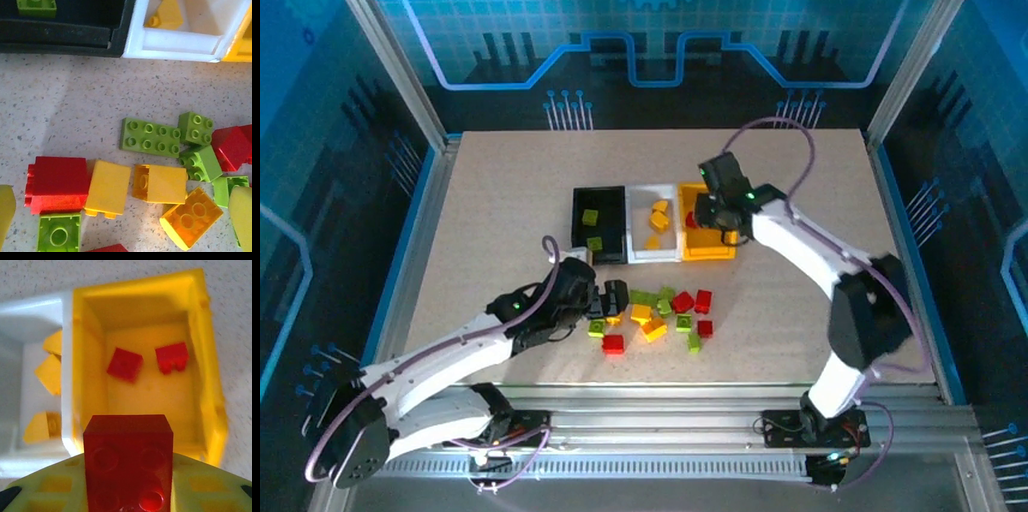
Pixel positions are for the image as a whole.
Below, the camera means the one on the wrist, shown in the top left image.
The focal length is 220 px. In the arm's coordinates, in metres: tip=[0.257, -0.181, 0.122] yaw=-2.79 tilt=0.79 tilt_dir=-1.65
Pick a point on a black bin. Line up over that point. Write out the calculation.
Black bin: pixel (51, 30)
Going straight down, the gripper lands at: (83, 185)
Offset right in the image ≈ -0.031 m
Offset up in the image ≈ 0.119 m
Image right, in the arm's axes = (cos(yaw), sin(yaw)) = (cos(-2.79), sin(-2.79)) = (-0.939, -0.344)
Image up, in the arm's axes = (-sin(yaw), cos(yaw)) = (0.344, -0.939)
Move = offset right * image right + offset up * image up = -0.031 * (-0.939, -0.344) + 0.119 * (0.344, -0.939) = (0.070, -0.101) m
Goal = tip + move = (0.257, -0.181) + (0.070, -0.101) = (0.327, -0.282) m
Distance to move = sqrt(0.070^2 + (-0.101)^2) = 0.123 m
Lined up before moving (within 0.02 m)? 0.123 >= 0.02, so no
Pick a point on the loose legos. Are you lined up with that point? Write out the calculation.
Loose legos: pixel (163, 168)
Going straight down, the gripper lands at: (83, 185)
Offset right in the image ≈ 0.072 m
Offset up in the image ≈ 0.012 m
Image right, in the arm's axes = (cos(yaw), sin(yaw)) = (cos(-2.79), sin(-2.79)) = (-0.939, -0.344)
Image up, in the arm's axes = (-sin(yaw), cos(yaw)) = (0.344, -0.939)
Move = offset right * image right + offset up * image up = 0.072 * (-0.939, -0.344) + 0.012 * (0.344, -0.939) = (-0.063, -0.036) m
Goal = tip + move = (0.257, -0.181) + (-0.063, -0.036) = (0.194, -0.217) m
Distance to move = sqrt((-0.063)^2 + (-0.036)^2) = 0.073 m
Lined up (within 0.02 m)? 0.073 >= 0.02, so no
